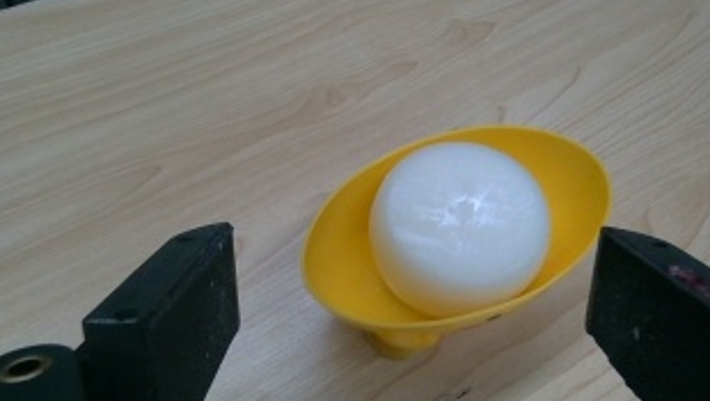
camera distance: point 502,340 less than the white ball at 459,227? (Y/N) N
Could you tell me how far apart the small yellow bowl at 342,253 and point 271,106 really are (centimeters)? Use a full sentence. The actual distance between the small yellow bowl at 342,253 and point 271,106 is close to 13.1 cm.
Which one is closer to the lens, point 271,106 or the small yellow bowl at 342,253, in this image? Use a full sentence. Between point 271,106 and the small yellow bowl at 342,253, the one closer to the camera is the small yellow bowl at 342,253.
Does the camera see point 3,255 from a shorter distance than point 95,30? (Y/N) Y
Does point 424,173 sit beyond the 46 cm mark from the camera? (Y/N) N
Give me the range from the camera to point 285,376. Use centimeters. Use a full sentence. The distance from the camera to point 285,376 is 20.4 cm.
